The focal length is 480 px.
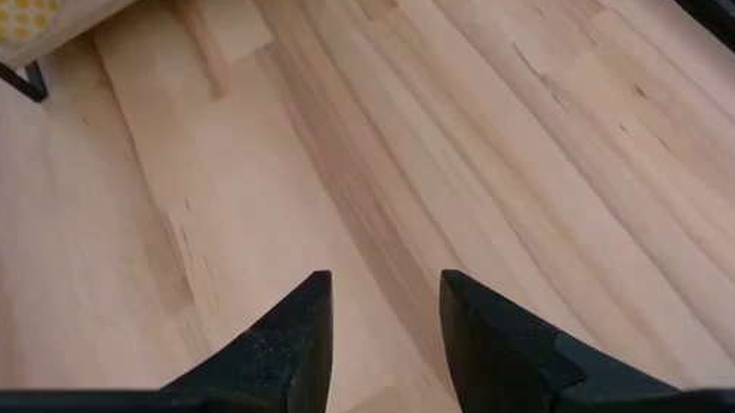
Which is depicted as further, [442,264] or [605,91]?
[605,91]

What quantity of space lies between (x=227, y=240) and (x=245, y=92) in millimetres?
118

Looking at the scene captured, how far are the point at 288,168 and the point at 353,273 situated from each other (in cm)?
9.0

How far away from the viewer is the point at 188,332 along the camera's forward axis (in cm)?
30.6

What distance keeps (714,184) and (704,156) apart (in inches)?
0.74

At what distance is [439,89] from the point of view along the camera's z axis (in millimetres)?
344

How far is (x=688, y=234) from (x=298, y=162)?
0.806 ft

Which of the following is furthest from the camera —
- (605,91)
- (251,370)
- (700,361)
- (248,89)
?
(248,89)

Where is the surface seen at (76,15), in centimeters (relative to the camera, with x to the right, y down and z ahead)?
(-22.4, -14.7, 35.9)

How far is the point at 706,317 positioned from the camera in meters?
0.271

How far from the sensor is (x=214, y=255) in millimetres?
323

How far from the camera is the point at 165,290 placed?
1.047ft

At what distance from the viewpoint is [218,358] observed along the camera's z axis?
65 millimetres

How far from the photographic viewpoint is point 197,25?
0.398 m

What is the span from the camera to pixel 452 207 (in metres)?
0.312

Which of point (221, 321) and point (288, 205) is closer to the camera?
point (221, 321)

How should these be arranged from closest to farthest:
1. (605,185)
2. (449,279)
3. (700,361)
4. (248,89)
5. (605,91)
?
(449,279) → (700,361) → (605,185) → (605,91) → (248,89)

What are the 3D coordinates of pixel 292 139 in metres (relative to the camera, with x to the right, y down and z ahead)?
(-0.054, -0.048, 0.347)

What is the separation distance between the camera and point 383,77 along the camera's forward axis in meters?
0.355

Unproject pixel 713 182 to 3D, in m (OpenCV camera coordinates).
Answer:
(0.207, -0.014, 0.296)

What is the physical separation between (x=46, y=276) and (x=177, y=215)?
0.343 ft

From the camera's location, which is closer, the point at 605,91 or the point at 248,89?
the point at 605,91

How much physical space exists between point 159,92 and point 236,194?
0.391ft
